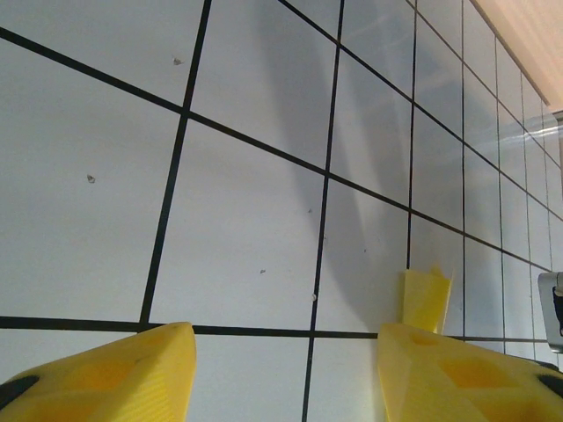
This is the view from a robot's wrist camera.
[request] What depth does the camera see pixel (x=101, y=39) at?
A: 18.2 inches
B: 3.3 inches
C: 10.3 inches
D: 5.8 inches
[reply] D
[request] Pixel (x=381, y=131) vs pixel (x=83, y=131), which is nearer the lens?
A: pixel (x=381, y=131)
B: pixel (x=83, y=131)
[reply] B
[request] Between pixel (x=253, y=97) and pixel (x=490, y=146), which is at greater depth?
A: pixel (x=490, y=146)
B: pixel (x=253, y=97)
[reply] A
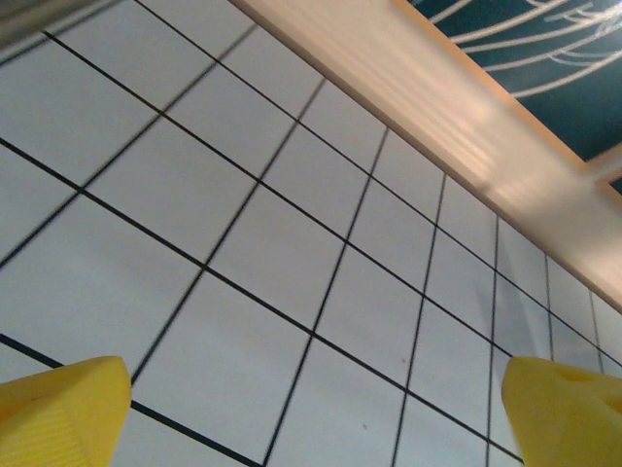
[request] What depth does the camera see pixel (x=315, y=192) at?
A: 14.8 inches
B: 23.0 inches
C: 9.5 inches
[reply] A
[request] Pixel (x=59, y=372) vs pixel (x=594, y=50), which is nearer the lens?
A: pixel (x=59, y=372)
B: pixel (x=594, y=50)
[reply] A
[request] Between pixel (x=279, y=307) and pixel (x=596, y=160), which is at greater depth?
A: pixel (x=279, y=307)
B: pixel (x=596, y=160)
[reply] B
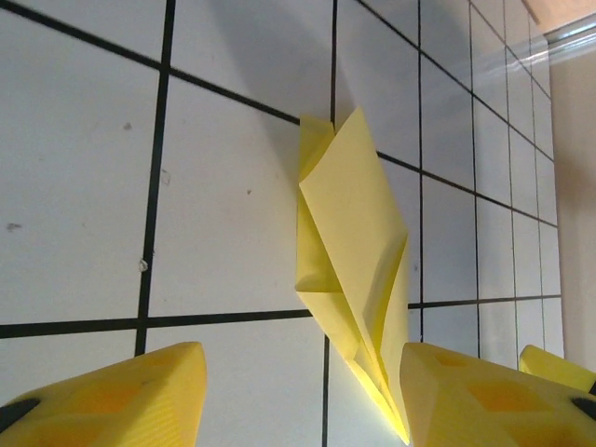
[request] What depth does the camera see pixel (x=504, y=310) at?
A: 2.1 inches
B: 7.8 inches
C: 4.1 inches
D: 14.8 inches
[reply] D
[request] Pixel (x=460, y=322) vs pixel (x=55, y=343), which is nearer the lens?
A: pixel (x=55, y=343)
B: pixel (x=460, y=322)
[reply] A
[request] Between pixel (x=67, y=375) and pixel (x=431, y=324), which is at greater depth?
A: pixel (x=431, y=324)
B: pixel (x=67, y=375)
[reply] A
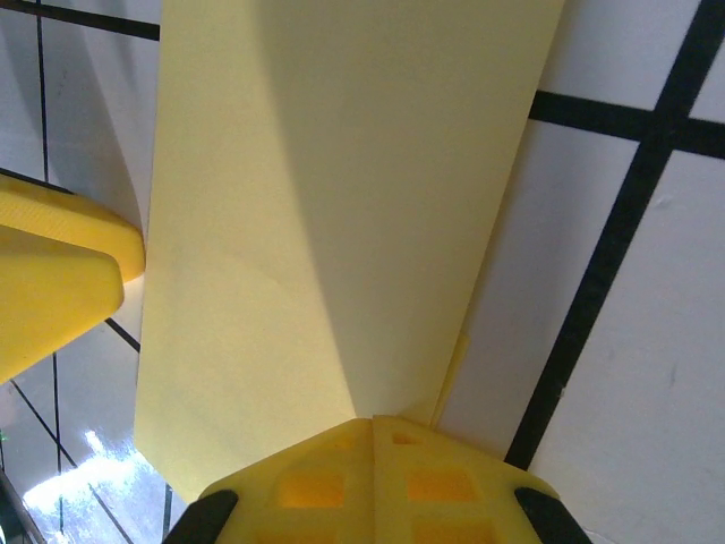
[request] What depth does the camera see pixel (x=434, y=172) at?
A: 4.5 inches
B: 3.0 inches
C: 10.1 inches
D: 6.7 inches
[reply] B
[request] Pixel (x=73, y=220) vs pixel (x=347, y=85), which is nearer the lens?
A: pixel (x=347, y=85)
B: pixel (x=73, y=220)
[reply] A
[request] Between pixel (x=37, y=151) and pixel (x=624, y=464), which is at greater depth?
A: pixel (x=624, y=464)
B: pixel (x=37, y=151)
[reply] B
